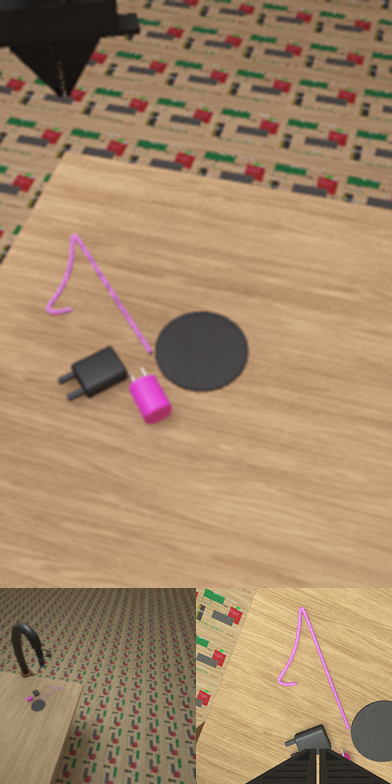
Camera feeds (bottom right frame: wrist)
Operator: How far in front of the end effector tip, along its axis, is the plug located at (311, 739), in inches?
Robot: Still 9.5 inches.
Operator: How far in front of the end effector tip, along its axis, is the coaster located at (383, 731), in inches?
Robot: Still 10.1 inches.
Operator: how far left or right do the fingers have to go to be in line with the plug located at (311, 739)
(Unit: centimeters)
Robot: Maybe 1.0 centimeters left.
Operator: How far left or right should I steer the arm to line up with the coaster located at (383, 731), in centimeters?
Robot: About 9.9 centimeters right.
